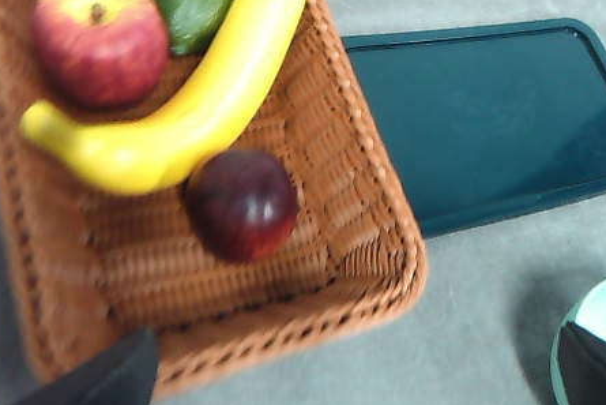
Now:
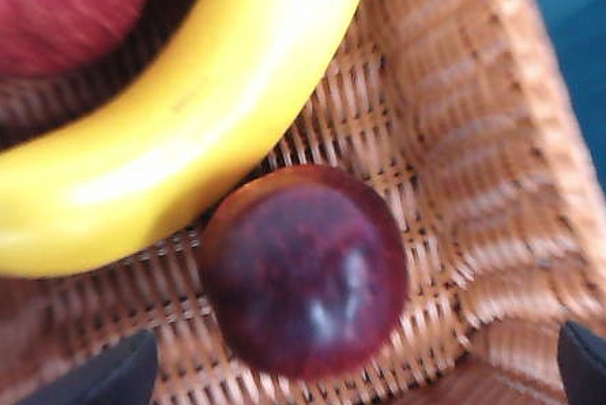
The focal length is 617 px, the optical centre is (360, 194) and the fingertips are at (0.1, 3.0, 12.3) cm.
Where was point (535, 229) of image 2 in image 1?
[365, 190]
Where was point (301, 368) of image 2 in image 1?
[238, 234]
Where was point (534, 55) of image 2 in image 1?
[358, 104]
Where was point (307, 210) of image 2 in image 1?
[245, 156]
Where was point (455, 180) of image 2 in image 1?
[325, 177]
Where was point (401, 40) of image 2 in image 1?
[295, 109]
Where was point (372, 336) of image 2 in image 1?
[278, 220]
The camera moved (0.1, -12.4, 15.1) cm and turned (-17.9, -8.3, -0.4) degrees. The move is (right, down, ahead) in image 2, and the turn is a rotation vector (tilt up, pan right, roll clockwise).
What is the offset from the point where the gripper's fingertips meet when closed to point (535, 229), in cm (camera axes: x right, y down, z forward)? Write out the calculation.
Match in image 1: (365, 190)
Lens distortion: small
With the camera's turn undone = (365, 190) rotated by (17.9, 8.3, 0.4) degrees = (459, -11)
Shift in y = -11 - 229 = -240 px
Pixels from centre = -11 - 194 = -205 px
Depth = (focal length × move down - pixels from centre × move ahead) / shift = (617 × (-12.4) - (-205) × 15.1) / (-240) = (-7650.8 - (-3095.5)) / (-240) = -4555.3 / (-240) = 19.0 cm
Right of the camera = (x - centre x) × depth / focal length = (535 - 360) × 19.0 / 617 = 5.4 cm
Down from the camera = (y - centre y) × depth / focal length = (229 - 194) × 19.0 / 617 = 1.1 cm
Offset = (right, down, depth) - fingertips = (5.4, 1.1, 19.0) - (0.1, 3.0, 12.3) = (5.3, -1.9, 6.7) cm
Between the fingers? no
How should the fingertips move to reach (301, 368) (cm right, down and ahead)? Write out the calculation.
Match in image 1: (238, 234)
Lens distortion: small
With the camera's turn undone = (238, 234) rotated by (17.9, 8.3, 0.4) degrees = (328, 38)
Shift in y = 38 - 368 = -330 px
Pixels from centre = 38 - 194 = -156 px
Depth = (focal length × move down - pixels from centre × move ahead) / shift = (617 × (-12.4) - (-156) × 15.1) / (-330) = (-7650.8 - (-2355.6)) / (-330) = -5295.2 / (-330) = 16.0 cm
Right of the camera = (x - centre x) × depth / focal length = (301 - 360) × 16.0 / 617 = -1.5 cm
Down from the camera = (y - centre y) × depth / focal length = (368 - 194) × 16.0 / 617 = 4.5 cm
Offset = (right, down, depth) - fingertips = (-1.5, 4.5, 16.0) - (0.1, 3.0, 12.3) = (-1.6, 1.5, 3.7) cm
Between the fingers? no
